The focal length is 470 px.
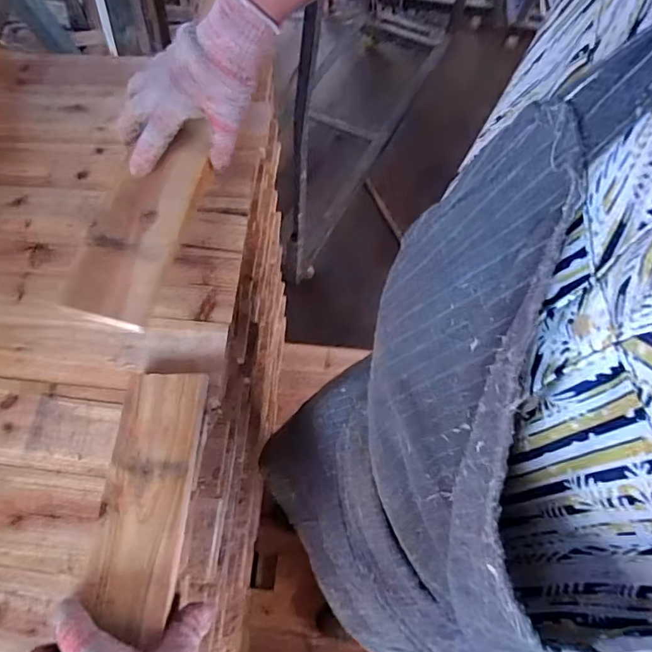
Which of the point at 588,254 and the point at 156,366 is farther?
the point at 156,366

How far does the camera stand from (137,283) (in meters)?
0.40

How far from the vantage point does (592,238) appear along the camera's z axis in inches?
6.71

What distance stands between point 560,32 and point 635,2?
4.9 cm

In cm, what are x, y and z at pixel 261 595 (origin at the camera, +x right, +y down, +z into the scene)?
(-16.1, 64.4, 109.4)

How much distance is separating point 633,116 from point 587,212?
0.03 meters

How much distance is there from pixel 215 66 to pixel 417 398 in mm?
328

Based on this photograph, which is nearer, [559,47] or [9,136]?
[559,47]

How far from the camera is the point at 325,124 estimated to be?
2.24m

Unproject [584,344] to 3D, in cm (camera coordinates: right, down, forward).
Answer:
(8.1, 0.6, 16.7)

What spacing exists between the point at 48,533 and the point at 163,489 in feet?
0.36

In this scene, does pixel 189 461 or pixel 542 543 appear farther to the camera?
pixel 189 461

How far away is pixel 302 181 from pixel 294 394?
58.6cm

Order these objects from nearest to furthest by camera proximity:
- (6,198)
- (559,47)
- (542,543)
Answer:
(542,543) → (559,47) → (6,198)

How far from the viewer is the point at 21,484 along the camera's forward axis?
38.4cm

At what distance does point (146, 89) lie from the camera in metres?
0.43

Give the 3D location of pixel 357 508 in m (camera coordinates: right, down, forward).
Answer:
(0.022, 0.149, 0.387)

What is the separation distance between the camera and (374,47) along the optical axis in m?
2.43

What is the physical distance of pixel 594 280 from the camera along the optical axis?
6.60 inches

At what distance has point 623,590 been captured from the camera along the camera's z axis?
163 mm

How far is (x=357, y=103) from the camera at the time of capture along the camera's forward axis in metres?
2.33

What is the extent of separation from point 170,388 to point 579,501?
1.083 feet

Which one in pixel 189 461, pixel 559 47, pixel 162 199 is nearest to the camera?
pixel 559 47
